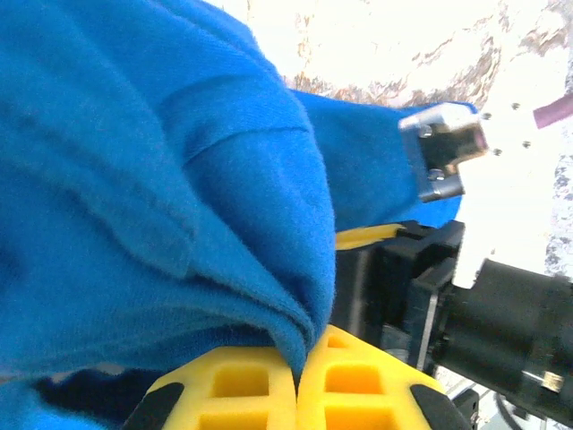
how far between the spot at pixel x=414, y=135 and the spot at pixel x=345, y=336
Report lengths in inches. Roughly is fine. Number only. 4
Next: the spot at pixel x=345, y=336 or the spot at pixel x=491, y=48, which is closer to the camera? spot at pixel x=345, y=336
Camera distance of the spot at pixel x=414, y=135 (inches)? Roughly is fine. Number only. 6
What depth would a depth sensor at the camera report for the spot at pixel x=424, y=142 (inches)? Roughly is fine. Number only. 6
Is the spot at pixel x=512, y=380 out past 3.8 inches from the camera? yes
